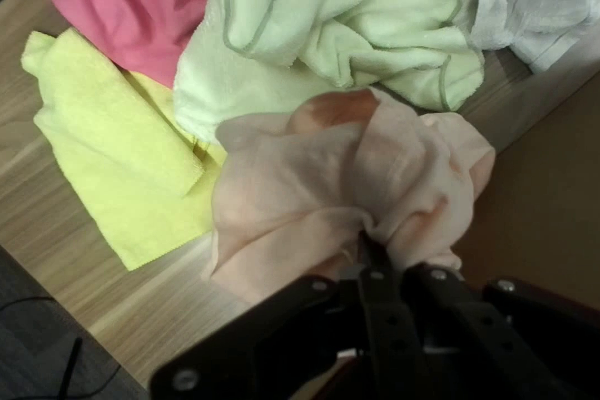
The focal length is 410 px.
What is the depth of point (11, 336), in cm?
113.1
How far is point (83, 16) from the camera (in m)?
0.327
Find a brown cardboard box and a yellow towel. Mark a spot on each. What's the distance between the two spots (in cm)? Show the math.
Brown cardboard box: pixel (566, 232), depth ≈ 25.5 cm
Yellow towel: pixel (139, 169), depth ≈ 35.1 cm
Gap across the image ≈ 31.1 cm
Depth gap = 35.1 - 25.5 = 9.6 cm
Distance = √(gap across the image² + depth gap²) = √(31.1² + 9.6²) = 32.5 cm
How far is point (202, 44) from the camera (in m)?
0.339
